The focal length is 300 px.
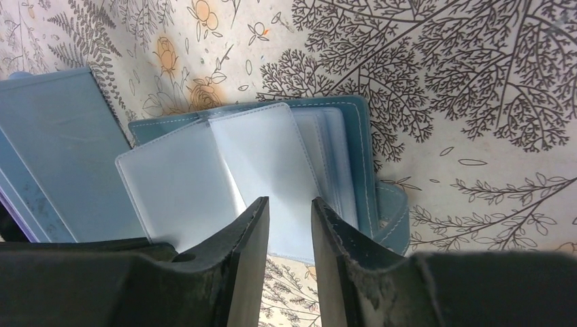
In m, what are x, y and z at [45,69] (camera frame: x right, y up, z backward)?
(-0.240, 0.095, -0.285)

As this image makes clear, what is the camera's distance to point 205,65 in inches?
6.47

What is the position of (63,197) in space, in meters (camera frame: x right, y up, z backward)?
(-0.168, -0.023, -0.215)

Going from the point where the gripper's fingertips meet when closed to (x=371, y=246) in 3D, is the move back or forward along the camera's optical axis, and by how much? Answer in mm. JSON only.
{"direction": "back", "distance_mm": 66}

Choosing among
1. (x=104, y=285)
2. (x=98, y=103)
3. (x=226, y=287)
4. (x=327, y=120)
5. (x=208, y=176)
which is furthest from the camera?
(x=98, y=103)

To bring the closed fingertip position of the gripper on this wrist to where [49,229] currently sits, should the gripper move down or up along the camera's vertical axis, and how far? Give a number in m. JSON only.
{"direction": "down", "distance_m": 0.038}

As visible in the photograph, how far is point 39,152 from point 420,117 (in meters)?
0.247

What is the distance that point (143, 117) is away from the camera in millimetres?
225

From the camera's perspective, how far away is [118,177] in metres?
0.248

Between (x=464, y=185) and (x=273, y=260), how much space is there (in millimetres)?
143

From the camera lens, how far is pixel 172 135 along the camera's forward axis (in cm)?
15.7

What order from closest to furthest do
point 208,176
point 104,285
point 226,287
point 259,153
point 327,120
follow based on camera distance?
point 104,285, point 226,287, point 327,120, point 259,153, point 208,176

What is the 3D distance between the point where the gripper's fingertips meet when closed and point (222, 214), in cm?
6.1

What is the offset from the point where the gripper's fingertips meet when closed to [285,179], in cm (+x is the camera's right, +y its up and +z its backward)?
(-0.2, 1.2, -0.5)

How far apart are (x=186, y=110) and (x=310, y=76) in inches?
3.89

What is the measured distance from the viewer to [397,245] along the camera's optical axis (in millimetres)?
140

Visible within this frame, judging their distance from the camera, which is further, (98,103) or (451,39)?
(98,103)

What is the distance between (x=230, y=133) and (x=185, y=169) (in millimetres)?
32

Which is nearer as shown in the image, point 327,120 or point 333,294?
point 333,294

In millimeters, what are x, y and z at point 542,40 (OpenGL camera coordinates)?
(74, 37, -86)

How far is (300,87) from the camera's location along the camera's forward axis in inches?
5.42

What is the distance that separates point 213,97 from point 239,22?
0.157 ft

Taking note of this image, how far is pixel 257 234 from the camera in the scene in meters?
0.104

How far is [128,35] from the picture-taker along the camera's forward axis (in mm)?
191

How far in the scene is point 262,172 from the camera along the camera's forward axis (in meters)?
0.161

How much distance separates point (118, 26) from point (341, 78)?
6.35 inches

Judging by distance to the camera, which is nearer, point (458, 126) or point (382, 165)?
point (458, 126)
